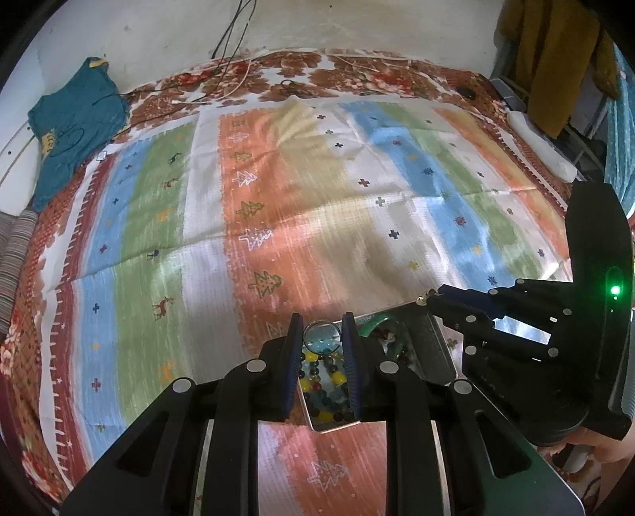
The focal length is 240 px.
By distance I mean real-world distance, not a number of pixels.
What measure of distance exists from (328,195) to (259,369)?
12.35 inches

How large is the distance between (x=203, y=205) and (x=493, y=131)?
0.942 meters

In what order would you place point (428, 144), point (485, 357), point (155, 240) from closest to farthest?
point (485, 357) → point (155, 240) → point (428, 144)

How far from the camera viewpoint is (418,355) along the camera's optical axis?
243 mm

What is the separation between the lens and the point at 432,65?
0.745m

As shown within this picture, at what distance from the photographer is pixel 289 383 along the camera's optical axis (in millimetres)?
74

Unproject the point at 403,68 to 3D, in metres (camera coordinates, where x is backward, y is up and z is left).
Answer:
(-0.691, 0.753, -0.319)

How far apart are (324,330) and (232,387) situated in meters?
0.163

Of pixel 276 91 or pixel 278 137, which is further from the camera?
pixel 276 91

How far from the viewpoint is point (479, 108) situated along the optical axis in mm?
701

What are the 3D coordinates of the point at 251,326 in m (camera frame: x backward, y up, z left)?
(-0.257, -0.072, 0.078)

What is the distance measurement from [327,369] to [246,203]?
0.265 metres

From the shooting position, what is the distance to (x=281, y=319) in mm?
270

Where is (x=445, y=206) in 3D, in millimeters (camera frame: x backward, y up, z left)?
(-380, 97, -217)

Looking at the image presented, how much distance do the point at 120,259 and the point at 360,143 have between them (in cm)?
48.7

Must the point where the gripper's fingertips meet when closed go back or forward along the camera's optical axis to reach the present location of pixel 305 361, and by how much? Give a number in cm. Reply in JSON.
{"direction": "forward", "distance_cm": 10.5}

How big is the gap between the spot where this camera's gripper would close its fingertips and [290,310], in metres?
0.153

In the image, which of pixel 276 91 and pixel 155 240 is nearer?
pixel 155 240

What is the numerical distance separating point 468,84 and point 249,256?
1.143m

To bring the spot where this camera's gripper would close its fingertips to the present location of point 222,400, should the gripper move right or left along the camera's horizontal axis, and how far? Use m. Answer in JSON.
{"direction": "left", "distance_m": 0.029}

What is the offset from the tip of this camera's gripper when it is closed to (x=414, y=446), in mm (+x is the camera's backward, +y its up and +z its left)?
(87, -10, -23)

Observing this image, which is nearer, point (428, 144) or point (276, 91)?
point (428, 144)

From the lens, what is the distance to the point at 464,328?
0.131 m

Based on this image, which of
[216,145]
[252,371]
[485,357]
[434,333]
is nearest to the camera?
[252,371]

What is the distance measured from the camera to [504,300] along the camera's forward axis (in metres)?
0.136

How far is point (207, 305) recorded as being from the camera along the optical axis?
0.864 feet

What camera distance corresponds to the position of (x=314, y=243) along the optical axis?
32.7cm
